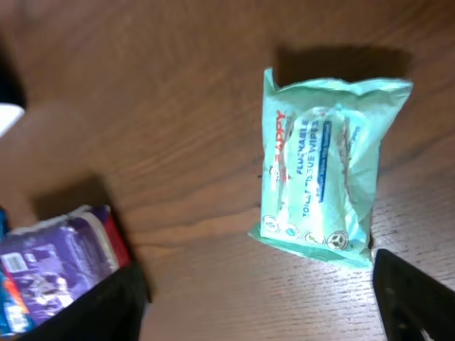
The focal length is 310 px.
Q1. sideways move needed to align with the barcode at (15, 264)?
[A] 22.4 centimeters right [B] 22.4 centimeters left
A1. [B]

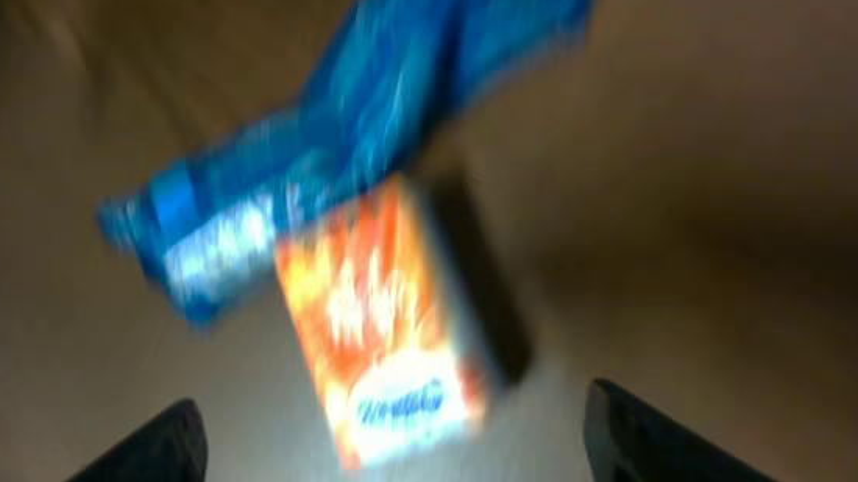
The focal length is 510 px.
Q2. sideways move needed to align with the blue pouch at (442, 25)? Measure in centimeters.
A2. 1.7 centimeters right

